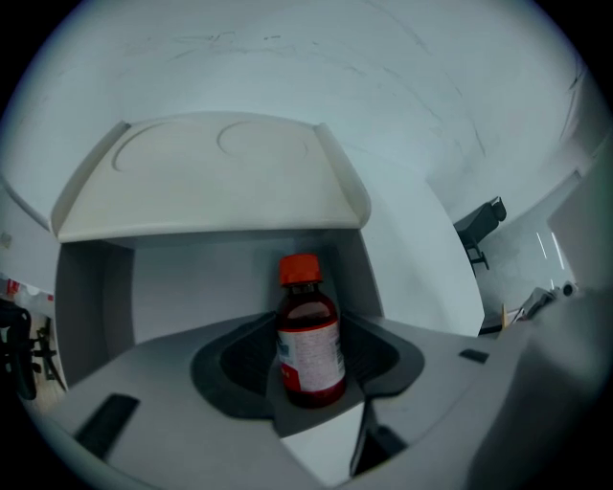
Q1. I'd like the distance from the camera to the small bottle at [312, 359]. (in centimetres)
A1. approx. 7.5 centimetres

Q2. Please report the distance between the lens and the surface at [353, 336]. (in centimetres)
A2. approx. 7.5 centimetres

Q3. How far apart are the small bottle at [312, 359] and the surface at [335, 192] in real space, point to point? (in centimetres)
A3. approx. 10.9 centimetres

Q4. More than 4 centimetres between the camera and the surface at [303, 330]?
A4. yep

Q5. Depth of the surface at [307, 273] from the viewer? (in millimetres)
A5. approx. 95 millimetres

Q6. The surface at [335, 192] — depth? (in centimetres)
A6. approx. 9.4 centimetres

